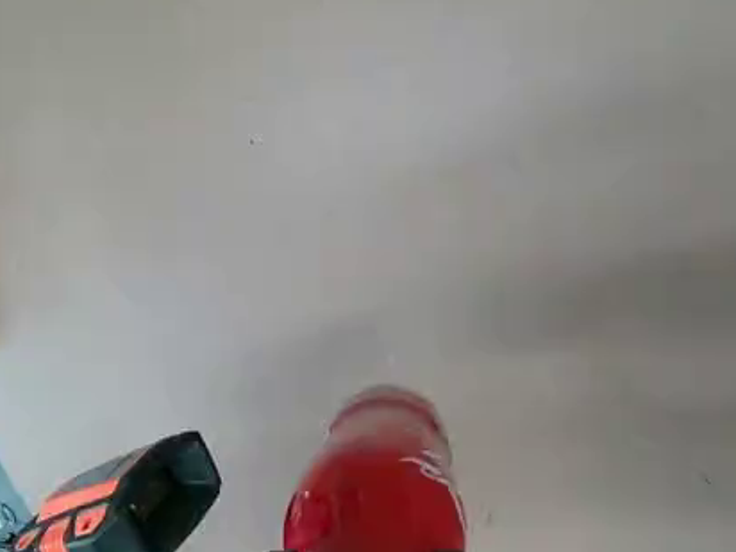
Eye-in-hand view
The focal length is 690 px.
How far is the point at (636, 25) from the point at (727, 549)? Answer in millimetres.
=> 367 mm
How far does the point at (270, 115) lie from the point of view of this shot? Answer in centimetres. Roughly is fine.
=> 59 cm
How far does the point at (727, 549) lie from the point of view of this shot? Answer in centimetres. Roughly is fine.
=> 47 cm
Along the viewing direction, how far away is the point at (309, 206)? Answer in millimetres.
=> 593 mm
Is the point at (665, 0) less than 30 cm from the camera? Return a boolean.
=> False
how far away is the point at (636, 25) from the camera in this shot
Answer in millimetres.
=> 407 mm
